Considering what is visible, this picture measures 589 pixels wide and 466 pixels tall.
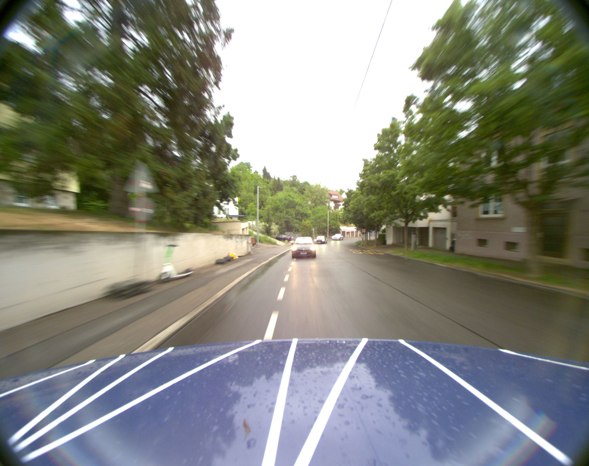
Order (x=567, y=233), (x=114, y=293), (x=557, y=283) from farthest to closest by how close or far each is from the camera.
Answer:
1. (x=567, y=233)
2. (x=557, y=283)
3. (x=114, y=293)

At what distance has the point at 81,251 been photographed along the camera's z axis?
4228 mm

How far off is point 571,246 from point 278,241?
2967cm

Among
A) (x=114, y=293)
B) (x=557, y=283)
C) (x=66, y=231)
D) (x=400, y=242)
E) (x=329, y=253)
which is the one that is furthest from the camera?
(x=400, y=242)

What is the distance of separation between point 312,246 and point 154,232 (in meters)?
9.60

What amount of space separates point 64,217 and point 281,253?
13.7m

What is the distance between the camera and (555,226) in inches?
429

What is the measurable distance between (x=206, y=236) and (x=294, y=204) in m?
46.4

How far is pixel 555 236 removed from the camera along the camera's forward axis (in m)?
11.5

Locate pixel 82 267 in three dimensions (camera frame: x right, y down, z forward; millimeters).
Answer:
(-4364, 666, 4234)

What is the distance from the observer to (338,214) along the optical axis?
231 ft

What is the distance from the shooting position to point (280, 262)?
13.0 meters

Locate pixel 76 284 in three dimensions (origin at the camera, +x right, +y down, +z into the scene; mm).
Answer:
(-4356, 982, 4118)

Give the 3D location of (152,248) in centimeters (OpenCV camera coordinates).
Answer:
(-433, 38, 623)

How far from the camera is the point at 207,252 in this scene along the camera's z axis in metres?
9.80

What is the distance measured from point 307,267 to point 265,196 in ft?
212

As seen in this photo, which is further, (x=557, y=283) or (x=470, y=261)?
(x=470, y=261)

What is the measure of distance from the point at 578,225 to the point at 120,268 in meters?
16.9

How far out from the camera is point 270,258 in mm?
14692

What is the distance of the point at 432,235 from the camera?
21.6 meters

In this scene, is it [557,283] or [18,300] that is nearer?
[18,300]

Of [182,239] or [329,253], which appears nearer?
[182,239]

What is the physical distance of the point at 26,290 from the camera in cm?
335
